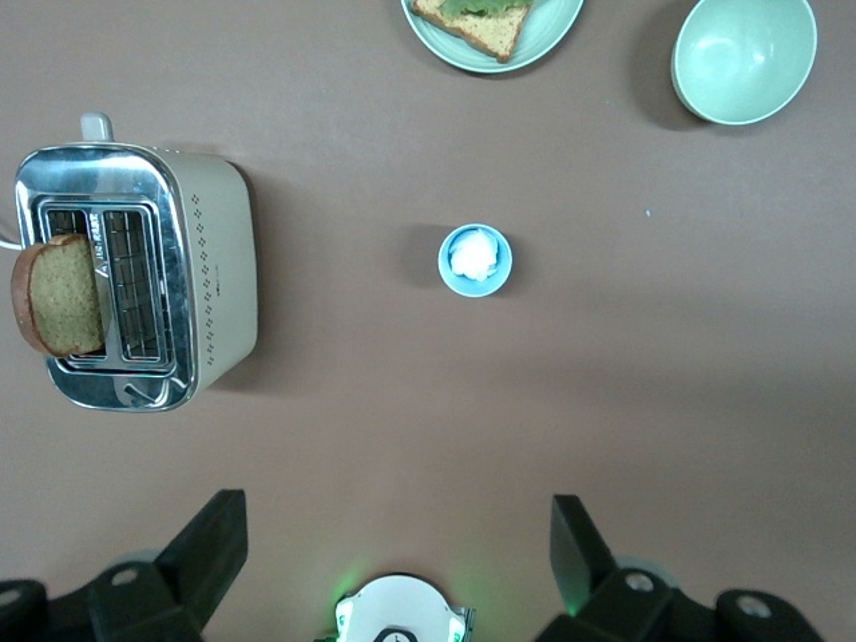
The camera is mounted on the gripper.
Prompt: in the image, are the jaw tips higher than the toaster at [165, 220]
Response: no

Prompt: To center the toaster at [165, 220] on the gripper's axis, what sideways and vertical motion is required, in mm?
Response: left: 226, up: 130

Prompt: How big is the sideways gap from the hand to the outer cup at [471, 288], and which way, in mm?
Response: right: 53

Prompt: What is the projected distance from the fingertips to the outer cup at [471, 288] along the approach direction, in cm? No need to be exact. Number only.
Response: 41

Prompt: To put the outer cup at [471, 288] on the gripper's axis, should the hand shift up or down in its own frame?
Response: up

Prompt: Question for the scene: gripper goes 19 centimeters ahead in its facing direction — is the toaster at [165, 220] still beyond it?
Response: yes

